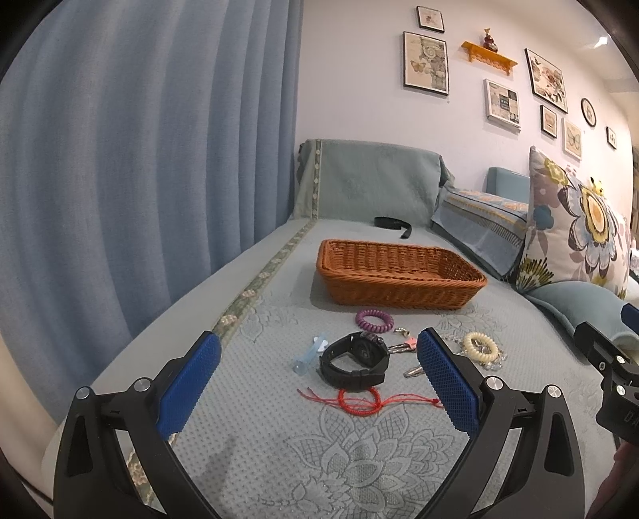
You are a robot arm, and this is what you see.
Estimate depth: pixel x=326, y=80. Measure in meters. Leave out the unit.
1.221

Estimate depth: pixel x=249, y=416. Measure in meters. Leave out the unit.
0.189

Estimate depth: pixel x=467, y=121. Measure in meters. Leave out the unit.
1.180

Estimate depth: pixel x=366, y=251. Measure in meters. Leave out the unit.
0.512

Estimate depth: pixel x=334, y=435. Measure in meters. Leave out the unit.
0.176

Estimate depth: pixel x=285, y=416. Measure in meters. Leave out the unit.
0.193

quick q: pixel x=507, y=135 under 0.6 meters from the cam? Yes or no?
no

